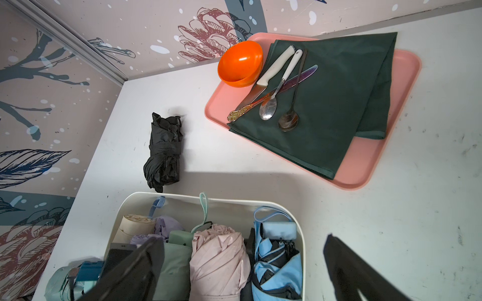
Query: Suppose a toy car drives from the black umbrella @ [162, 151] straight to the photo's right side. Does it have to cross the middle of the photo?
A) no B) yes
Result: B
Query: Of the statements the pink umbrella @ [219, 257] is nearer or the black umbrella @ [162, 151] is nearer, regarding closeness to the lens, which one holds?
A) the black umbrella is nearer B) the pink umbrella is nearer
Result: B
